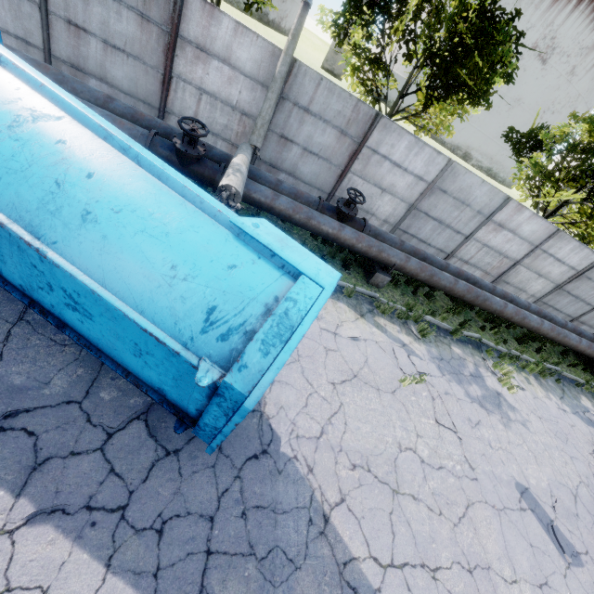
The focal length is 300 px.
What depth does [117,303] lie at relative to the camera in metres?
2.77

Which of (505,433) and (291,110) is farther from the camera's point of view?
(291,110)

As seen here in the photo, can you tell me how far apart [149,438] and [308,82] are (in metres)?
9.30

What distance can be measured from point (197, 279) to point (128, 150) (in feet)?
5.50

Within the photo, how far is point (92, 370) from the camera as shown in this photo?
416cm

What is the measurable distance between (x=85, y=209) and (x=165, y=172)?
0.85m

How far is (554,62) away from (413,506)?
84.8m

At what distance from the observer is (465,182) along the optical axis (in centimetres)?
1029

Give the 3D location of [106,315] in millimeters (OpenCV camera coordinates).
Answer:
(-1993, 189, 3104)

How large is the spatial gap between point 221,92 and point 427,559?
11396mm

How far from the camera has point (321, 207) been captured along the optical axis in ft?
28.6

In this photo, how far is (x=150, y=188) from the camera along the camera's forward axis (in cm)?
307

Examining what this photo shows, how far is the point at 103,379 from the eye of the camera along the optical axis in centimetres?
415

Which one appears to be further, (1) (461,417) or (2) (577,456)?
(2) (577,456)

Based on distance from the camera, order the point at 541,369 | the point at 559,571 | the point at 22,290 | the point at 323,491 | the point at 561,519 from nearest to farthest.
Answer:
1. the point at 22,290
2. the point at 323,491
3. the point at 559,571
4. the point at 561,519
5. the point at 541,369

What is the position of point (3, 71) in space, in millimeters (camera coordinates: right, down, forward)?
(-3149, -2413, 3184)

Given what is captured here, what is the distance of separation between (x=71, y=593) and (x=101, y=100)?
28.6 feet

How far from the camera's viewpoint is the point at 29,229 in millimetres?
2826

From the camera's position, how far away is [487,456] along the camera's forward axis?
673 cm

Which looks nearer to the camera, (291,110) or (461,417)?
(461,417)

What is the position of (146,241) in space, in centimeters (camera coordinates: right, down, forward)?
(-143, -53, 282)

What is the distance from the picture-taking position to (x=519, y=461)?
7113 mm

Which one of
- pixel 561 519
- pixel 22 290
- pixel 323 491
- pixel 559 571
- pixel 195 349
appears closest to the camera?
pixel 195 349
